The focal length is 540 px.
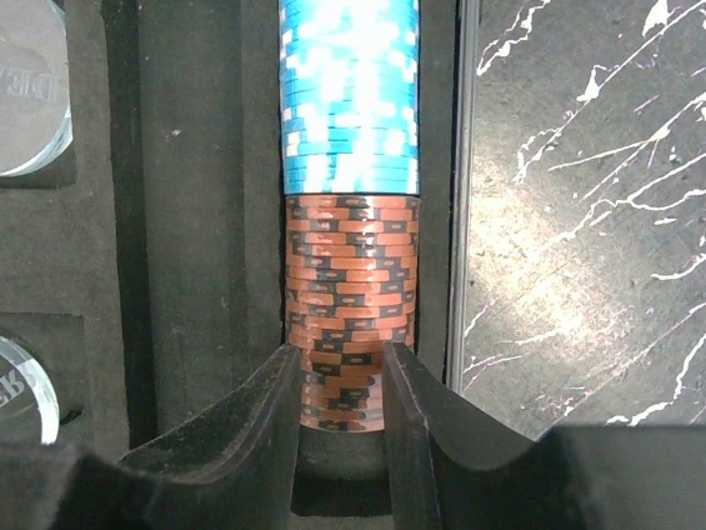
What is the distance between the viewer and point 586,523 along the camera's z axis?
30 mm

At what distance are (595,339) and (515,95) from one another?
0.100 metres

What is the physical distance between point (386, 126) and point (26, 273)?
122mm

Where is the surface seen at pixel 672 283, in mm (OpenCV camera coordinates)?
(124, 7, 210)

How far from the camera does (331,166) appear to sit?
147 millimetres

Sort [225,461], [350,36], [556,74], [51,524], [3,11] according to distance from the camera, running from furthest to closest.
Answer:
[556,74] → [3,11] → [350,36] → [225,461] → [51,524]

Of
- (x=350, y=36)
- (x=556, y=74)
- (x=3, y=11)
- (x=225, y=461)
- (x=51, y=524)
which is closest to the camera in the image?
(x=51, y=524)

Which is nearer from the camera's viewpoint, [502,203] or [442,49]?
[442,49]

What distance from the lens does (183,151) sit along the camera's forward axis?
183 millimetres

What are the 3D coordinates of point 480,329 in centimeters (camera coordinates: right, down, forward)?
(5.1, 2.6, 21.8)

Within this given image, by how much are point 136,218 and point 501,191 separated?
0.133 metres

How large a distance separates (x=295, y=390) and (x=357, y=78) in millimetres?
82

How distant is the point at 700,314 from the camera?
0.211m

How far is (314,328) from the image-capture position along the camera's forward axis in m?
0.154

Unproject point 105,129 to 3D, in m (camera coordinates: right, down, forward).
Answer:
(-0.075, -0.041, 0.163)

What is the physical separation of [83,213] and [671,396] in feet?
0.749

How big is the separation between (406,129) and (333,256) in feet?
0.132

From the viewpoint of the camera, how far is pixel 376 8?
145 millimetres

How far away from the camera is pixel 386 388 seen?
0.395ft

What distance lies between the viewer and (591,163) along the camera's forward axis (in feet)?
0.677

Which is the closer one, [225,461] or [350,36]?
[225,461]

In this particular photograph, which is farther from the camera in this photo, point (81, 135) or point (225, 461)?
point (81, 135)

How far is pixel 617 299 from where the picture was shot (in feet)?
0.697
